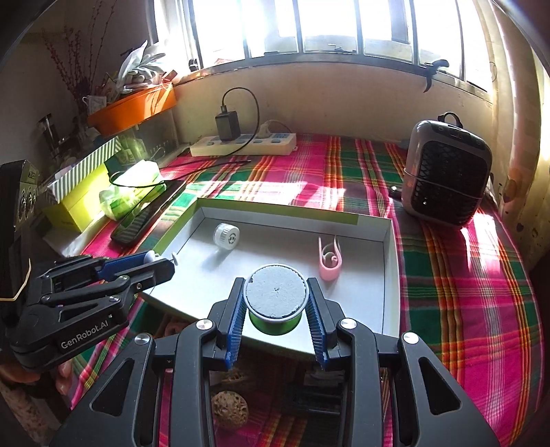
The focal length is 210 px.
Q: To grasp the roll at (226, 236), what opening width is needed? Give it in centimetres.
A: Around 3.0 centimetres, I'd say.
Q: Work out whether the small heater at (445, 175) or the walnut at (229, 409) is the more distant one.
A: The small heater.
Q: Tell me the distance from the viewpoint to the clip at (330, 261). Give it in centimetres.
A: The depth is 19.9 centimetres.
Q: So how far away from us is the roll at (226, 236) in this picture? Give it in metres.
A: Around 0.223 metres.
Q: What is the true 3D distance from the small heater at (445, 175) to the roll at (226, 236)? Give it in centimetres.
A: The distance is about 26.3 centimetres.
